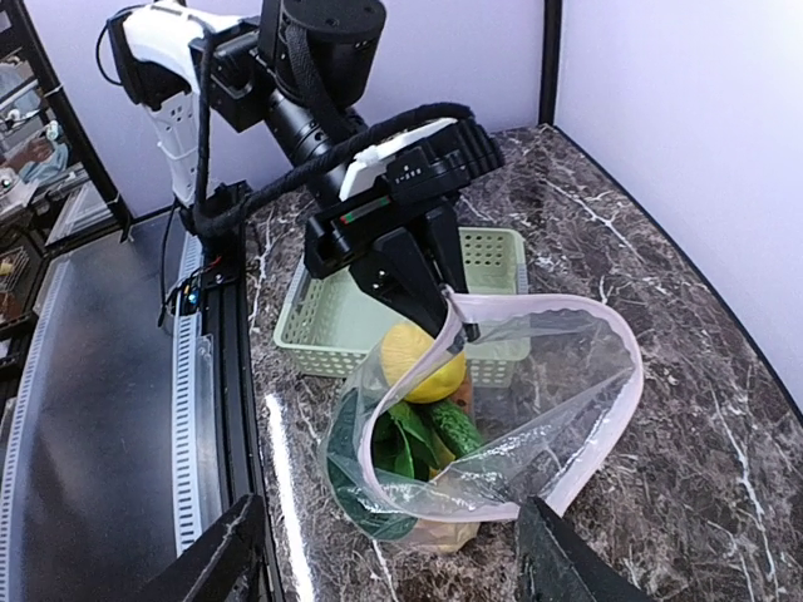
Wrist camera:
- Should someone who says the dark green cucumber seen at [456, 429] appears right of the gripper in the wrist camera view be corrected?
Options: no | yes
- no
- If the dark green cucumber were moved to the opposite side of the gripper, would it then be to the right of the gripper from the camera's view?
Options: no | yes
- no
